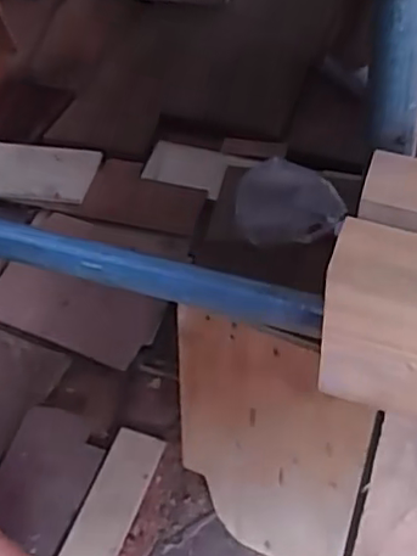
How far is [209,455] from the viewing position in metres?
1.163

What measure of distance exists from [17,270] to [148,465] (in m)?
0.518

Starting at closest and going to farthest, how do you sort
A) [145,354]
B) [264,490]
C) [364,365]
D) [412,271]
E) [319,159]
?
1. [412,271]
2. [364,365]
3. [264,490]
4. [145,354]
5. [319,159]

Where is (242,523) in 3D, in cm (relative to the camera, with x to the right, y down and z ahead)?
(6.1, 41.3, 121.1)

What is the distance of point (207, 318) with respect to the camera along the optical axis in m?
0.995

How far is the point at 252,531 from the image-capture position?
1.204 m

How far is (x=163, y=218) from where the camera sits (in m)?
1.611

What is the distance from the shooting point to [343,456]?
0.977m

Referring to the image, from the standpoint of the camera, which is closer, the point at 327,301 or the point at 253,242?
the point at 327,301

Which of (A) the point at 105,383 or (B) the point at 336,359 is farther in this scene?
(A) the point at 105,383

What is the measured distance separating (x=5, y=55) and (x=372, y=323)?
171.3 centimetres

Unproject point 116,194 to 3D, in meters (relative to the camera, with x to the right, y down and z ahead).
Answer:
(-0.214, -0.199, 1.641)

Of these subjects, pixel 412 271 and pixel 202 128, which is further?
pixel 202 128

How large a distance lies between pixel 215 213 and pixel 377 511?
1.076 metres

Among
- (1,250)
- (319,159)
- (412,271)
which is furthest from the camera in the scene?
(319,159)

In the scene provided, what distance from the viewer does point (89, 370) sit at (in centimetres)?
147.8

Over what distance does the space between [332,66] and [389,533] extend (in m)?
1.481

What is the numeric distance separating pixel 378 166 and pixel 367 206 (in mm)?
34

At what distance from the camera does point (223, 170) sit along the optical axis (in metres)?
1.618

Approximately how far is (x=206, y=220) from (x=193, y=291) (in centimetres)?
80.1

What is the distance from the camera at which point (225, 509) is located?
1222 millimetres

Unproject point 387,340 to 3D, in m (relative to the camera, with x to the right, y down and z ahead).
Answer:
(0.127, 0.044, 0.484)

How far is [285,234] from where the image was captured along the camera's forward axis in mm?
1492
